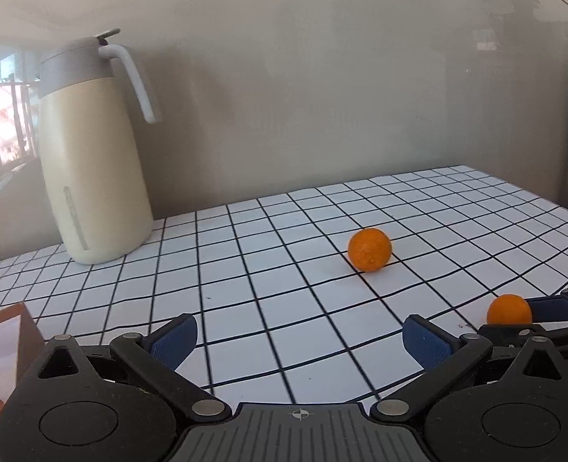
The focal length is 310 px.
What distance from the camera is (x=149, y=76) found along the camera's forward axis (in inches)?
15.62

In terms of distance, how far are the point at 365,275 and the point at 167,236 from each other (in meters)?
0.256

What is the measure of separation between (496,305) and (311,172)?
15.17 inches

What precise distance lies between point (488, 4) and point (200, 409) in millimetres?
835

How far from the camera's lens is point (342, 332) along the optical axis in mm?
217

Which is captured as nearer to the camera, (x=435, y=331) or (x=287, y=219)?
(x=435, y=331)

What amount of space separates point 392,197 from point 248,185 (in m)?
0.225

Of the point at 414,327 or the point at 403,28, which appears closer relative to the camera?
the point at 414,327

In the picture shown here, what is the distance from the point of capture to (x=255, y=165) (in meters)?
0.492

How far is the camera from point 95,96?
0.286m

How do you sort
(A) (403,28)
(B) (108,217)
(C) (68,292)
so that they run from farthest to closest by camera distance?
(A) (403,28), (B) (108,217), (C) (68,292)

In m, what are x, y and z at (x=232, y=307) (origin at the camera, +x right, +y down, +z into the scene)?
(-0.043, 0.064, 0.255)

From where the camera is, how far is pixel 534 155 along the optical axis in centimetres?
65.5

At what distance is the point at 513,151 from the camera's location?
2.053 ft

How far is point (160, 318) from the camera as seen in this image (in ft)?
0.816

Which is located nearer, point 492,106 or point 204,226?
point 204,226

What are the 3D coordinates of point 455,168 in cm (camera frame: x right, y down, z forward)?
(33.3, -12.4, 54.4)

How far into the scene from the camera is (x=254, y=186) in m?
0.504

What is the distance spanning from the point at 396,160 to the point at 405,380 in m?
0.463

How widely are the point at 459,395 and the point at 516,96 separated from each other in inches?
32.60

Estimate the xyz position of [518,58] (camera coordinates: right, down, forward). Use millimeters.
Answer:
(570, -438, 530)

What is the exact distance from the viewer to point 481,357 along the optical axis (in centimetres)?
7.2

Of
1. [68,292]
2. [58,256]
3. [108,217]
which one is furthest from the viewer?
[58,256]
